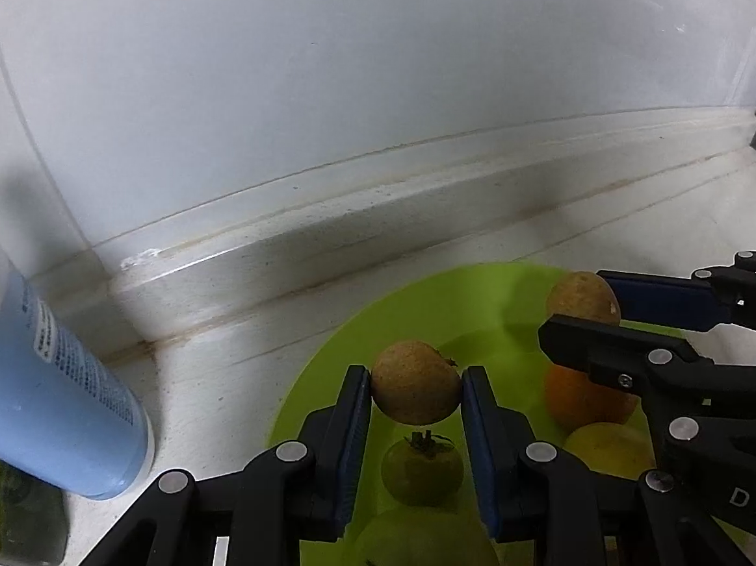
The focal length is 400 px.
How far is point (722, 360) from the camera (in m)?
0.189
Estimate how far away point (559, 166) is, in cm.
23.8
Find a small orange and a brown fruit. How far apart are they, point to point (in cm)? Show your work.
Small orange: pixel (576, 402), depth ≈ 14.0 cm
Brown fruit: pixel (418, 390), depth ≈ 10.9 cm
Offset in the image plane ≈ 6.4 cm
Depth offset = 14.0 − 10.9 = 3.1 cm
Total distance = √(offset in the image plane² + depth offset²) = √(6.4² + 3.1²) = 7.1 cm
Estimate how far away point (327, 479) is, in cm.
7.2
